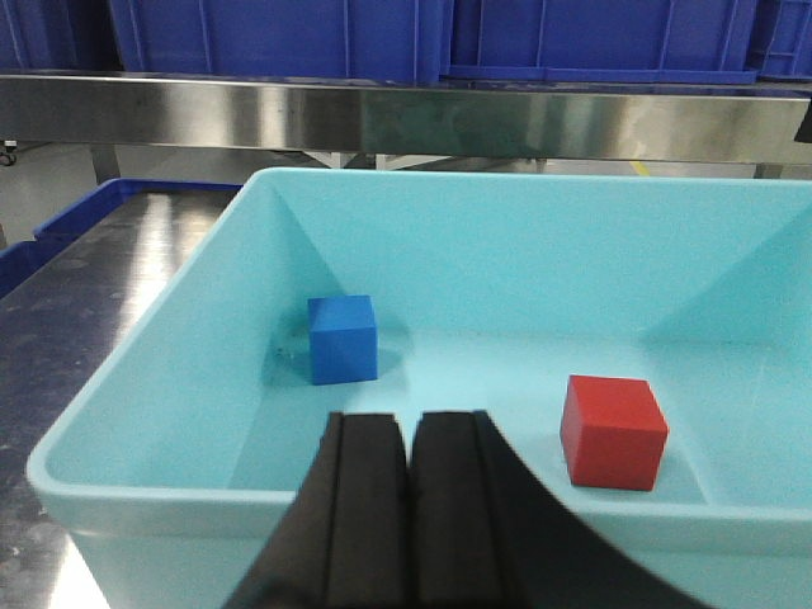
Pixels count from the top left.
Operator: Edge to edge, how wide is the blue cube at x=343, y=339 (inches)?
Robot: 1.4 in
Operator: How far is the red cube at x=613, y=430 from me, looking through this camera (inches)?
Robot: 10.0 in
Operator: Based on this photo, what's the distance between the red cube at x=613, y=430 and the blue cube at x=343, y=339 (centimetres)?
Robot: 13.9 cm
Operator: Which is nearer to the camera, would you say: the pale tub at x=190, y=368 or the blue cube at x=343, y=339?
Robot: the pale tub
